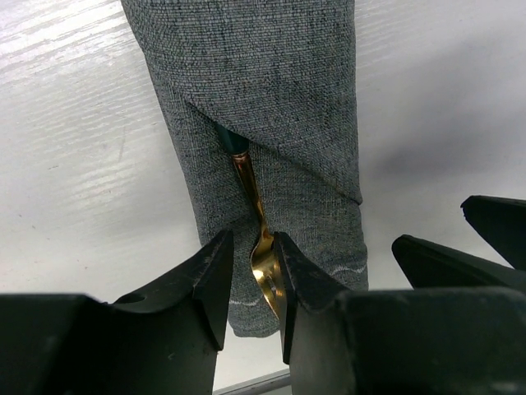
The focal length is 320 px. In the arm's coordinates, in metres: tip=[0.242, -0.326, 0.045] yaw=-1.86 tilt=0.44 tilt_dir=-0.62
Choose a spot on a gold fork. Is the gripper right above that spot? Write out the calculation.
Gold fork: at (265, 255)
Spot straight below the gripper: (249, 223)
Offset right in the picture ~ 0.007 m
Offset up in the picture ~ -0.020 m
Picture right, in the arm's axes = (cos(yaw), sin(yaw)) = (cos(-1.86), sin(-1.86)) = (-0.285, -0.958)
Picture up, in the arm's axes = (-sin(yaw), cos(yaw)) = (0.958, -0.285)
Move = offset right * picture right + offset up * picture up = 0.007 * (-0.285, -0.958) + (-0.020) * (0.958, -0.285) = (-0.021, -0.001) m
Target = tip + move = (0.242, -0.326) + (-0.021, -0.001) = (0.221, -0.327) m
Length of the move = sqrt((-0.021)**2 + (-0.001)**2) = 0.021 m
Lined up (within 0.02 m)? 0.021 >= 0.02, so no
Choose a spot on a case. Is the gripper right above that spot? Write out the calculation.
Case: at (279, 107)
Spot straight below the gripper: (249, 223)
Offset right in the picture ~ 0.013 m
Offset up in the picture ~ 0.058 m
Picture right, in the arm's axes = (cos(yaw), sin(yaw)) = (cos(-1.86), sin(-1.86)) = (-0.285, -0.958)
Picture up, in the arm's axes = (-sin(yaw), cos(yaw)) = (0.958, -0.285)
Move = offset right * picture right + offset up * picture up = 0.013 * (-0.285, -0.958) + 0.058 * (0.958, -0.285) = (0.052, -0.029) m
Target = tip + move = (0.242, -0.326) + (0.052, -0.029) = (0.294, -0.355) m
Length of the move = sqrt(0.052**2 + (-0.029)**2) = 0.060 m
Lined up (within 0.02 m)? 0.060 >= 0.02, so no
